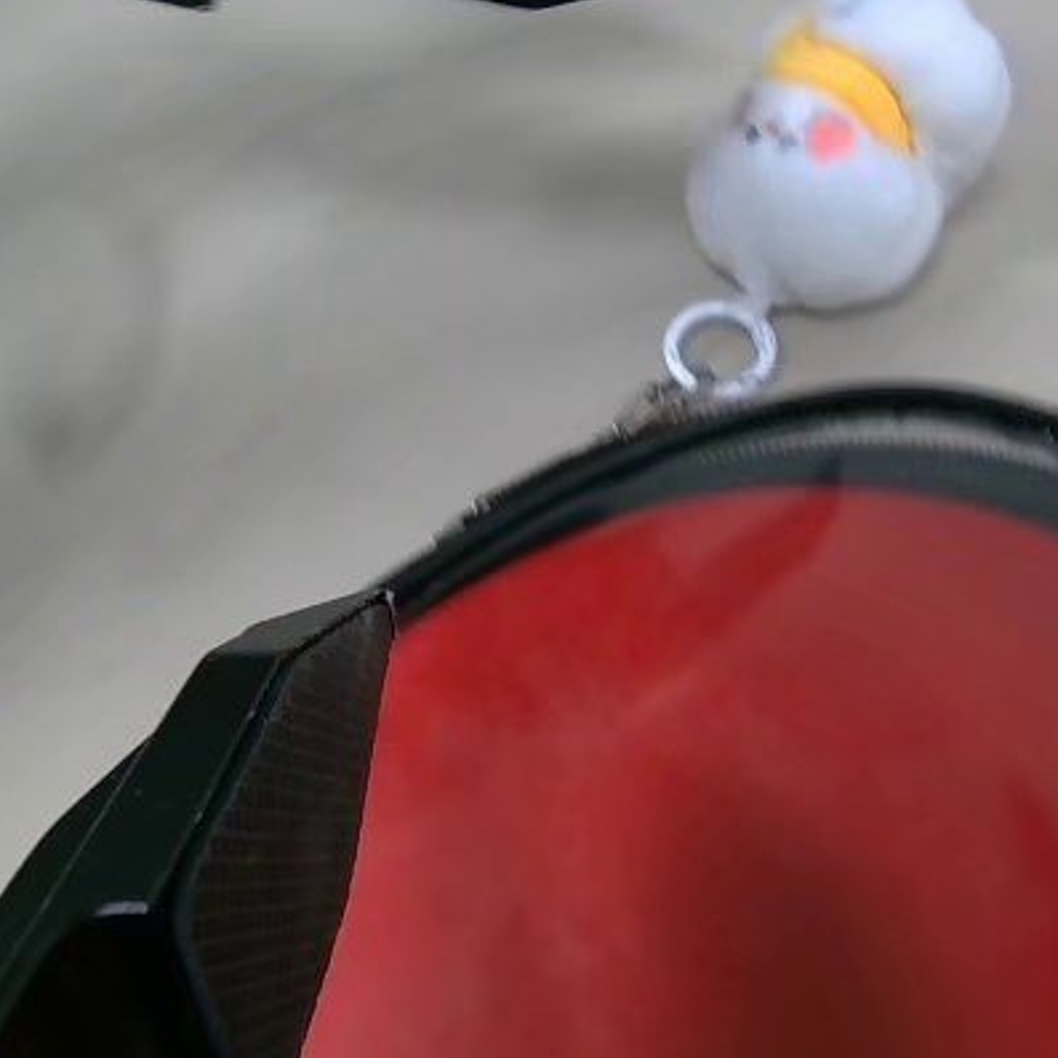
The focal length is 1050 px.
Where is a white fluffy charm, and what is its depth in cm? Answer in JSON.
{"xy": [867, 118], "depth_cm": 20.1}
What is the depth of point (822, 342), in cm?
22.4
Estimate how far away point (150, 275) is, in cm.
27.0
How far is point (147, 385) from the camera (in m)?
0.246
